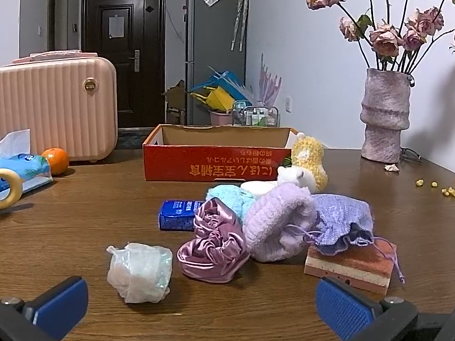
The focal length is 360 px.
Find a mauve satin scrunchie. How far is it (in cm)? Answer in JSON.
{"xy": [214, 248], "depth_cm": 36.0}
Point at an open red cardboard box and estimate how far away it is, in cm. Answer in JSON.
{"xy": [217, 154], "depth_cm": 66.1}
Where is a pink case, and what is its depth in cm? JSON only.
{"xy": [52, 106], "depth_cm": 72.2}
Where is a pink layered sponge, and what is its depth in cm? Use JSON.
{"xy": [352, 267], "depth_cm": 35.7}
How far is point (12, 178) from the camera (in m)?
0.525
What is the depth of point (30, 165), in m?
0.614
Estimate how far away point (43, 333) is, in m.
0.077
